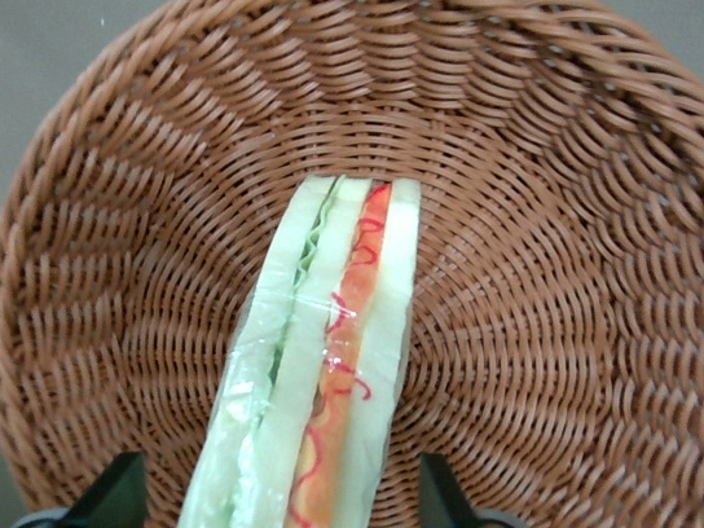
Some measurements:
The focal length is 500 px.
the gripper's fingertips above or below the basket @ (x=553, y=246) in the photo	Below.
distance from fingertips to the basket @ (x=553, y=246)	140 mm.
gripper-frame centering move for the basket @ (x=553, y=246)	Right: 109 mm, up: 68 mm.
